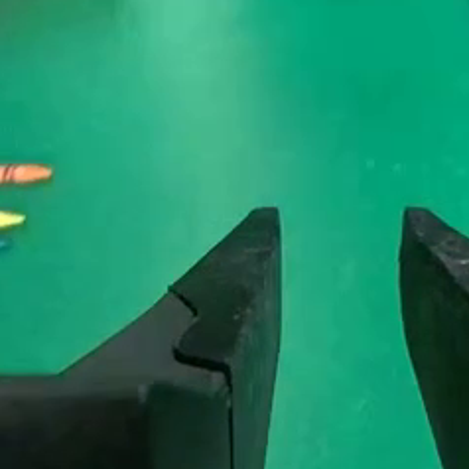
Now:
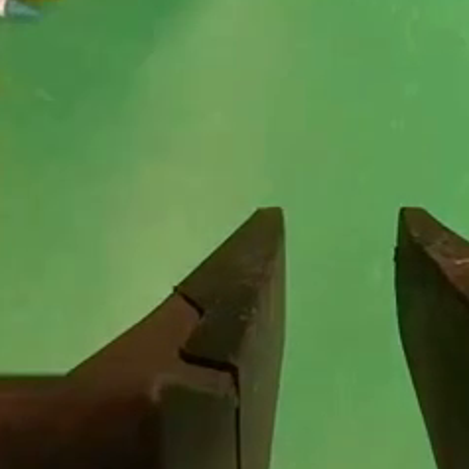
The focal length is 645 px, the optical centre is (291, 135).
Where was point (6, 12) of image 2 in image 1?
out of view
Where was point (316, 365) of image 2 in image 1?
out of view
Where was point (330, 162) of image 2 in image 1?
[292, 321]
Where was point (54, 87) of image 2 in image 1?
[32, 309]
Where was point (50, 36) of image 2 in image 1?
[22, 261]
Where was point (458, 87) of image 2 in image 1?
[397, 218]
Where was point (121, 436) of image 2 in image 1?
on the gripper
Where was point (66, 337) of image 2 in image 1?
out of view
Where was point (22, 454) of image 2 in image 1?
on the gripper
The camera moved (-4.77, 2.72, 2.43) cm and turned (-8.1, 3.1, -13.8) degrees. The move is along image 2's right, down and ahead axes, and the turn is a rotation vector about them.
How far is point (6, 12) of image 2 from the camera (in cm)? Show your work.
In image 1: out of view, so can't triangulate
Depth ≈ 28.9 cm
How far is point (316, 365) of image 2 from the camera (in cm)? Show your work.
In image 1: out of view, so can't triangulate
Depth ≈ 25.4 cm
